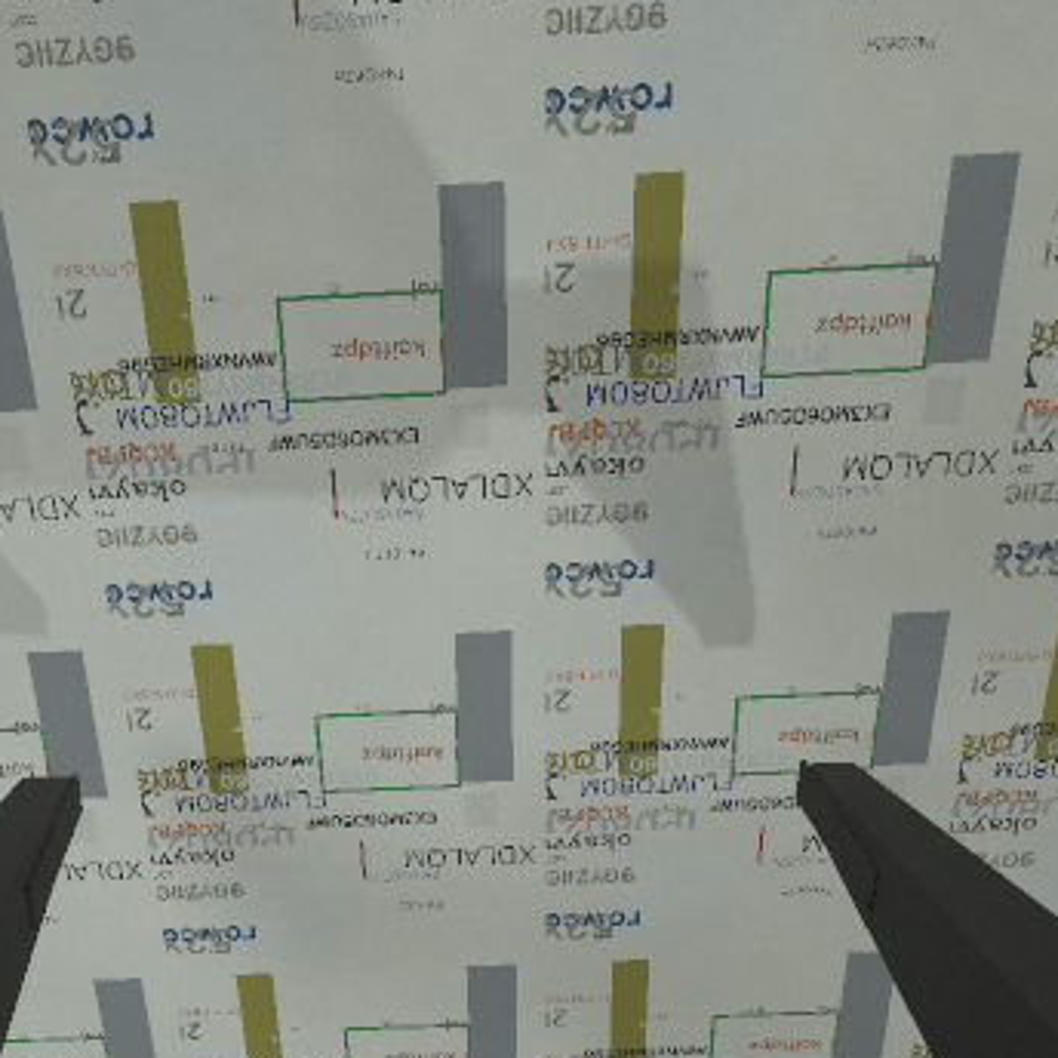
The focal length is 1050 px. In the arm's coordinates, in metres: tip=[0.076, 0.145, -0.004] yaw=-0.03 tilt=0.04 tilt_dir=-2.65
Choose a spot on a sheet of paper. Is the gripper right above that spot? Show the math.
Sheet of paper: pixel (472, 435)
Spot straight below the gripper: (435, 695)
Gap right in the image: about 0.005 m
Gap up in the image: about 0.043 m
Image right, in the arm's axes = (cos(yaw), sin(yaw)) = (cos(-0.03), sin(-0.03)) = (1.000, -0.030)
Image up, in the arm's axes = (-sin(yaw), cos(yaw)) = (0.030, 1.000)
Move = gap right * image right + gap up * image up = 0.005 * (1.000, -0.030) + 0.043 * (0.030, 1.000) = (0.006, 0.043) m
New position = tip + move = (0.076, 0.145) + (0.006, 0.043) = (0.082, 0.188) m
Distance to move = sqrt(0.006^2 + 0.043^2) = 0.043 m
Lined up (within 0.02 m)? 0.043 >= 0.02, so no
